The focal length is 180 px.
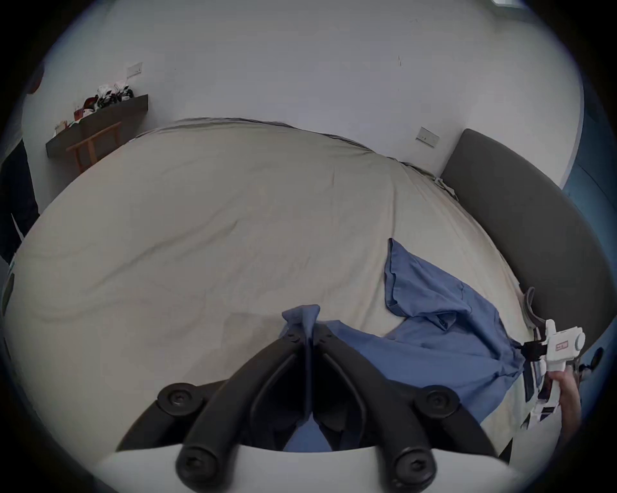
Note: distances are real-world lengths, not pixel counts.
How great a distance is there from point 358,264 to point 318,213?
141 mm

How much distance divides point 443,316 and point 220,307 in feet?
1.110

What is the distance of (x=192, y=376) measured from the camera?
0.138 meters

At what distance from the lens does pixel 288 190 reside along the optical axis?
1.371 ft

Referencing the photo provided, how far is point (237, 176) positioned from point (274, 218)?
184mm

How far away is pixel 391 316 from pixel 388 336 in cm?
4.0

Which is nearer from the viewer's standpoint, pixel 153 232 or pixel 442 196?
pixel 153 232

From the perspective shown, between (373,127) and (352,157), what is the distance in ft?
1.469

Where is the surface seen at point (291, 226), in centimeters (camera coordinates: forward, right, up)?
(33.4, -3.2, 3.8)

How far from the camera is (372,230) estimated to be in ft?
1.275

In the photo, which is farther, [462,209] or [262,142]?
[462,209]

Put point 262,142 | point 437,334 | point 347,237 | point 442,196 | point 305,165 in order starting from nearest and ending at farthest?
point 437,334 → point 347,237 → point 305,165 → point 262,142 → point 442,196

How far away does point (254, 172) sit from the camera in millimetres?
447

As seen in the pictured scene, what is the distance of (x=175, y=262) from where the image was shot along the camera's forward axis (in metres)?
0.222

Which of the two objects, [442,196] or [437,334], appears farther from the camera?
[442,196]

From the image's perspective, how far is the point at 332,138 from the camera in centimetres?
98.6

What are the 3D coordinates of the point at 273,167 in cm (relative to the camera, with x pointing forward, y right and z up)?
(49.3, -10.3, 23.4)

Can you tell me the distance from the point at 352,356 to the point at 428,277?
11.93 inches

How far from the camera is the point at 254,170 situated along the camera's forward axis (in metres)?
0.455

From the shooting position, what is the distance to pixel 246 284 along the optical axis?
0.233 meters

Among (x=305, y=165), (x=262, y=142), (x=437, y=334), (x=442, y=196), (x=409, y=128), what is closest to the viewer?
(x=437, y=334)

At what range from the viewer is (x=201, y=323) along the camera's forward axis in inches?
7.11

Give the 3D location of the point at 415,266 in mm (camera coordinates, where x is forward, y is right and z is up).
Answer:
(320, 211, -38)
